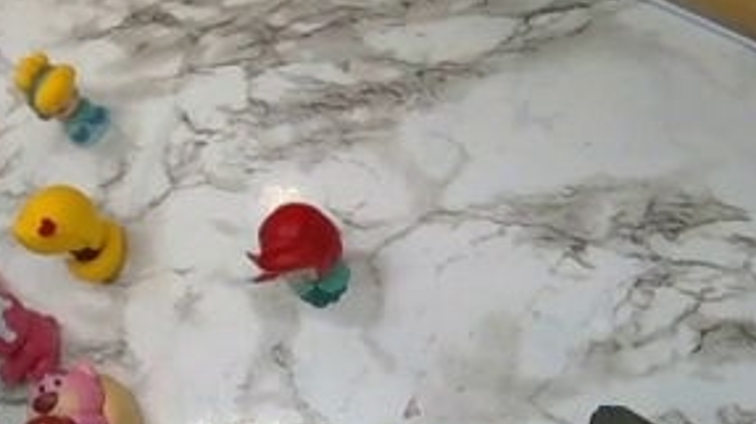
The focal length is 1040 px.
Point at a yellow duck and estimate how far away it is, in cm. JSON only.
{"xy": [61, 222], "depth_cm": 48.5}
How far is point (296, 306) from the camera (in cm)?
47.4
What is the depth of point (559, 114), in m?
0.455
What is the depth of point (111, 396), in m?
0.473
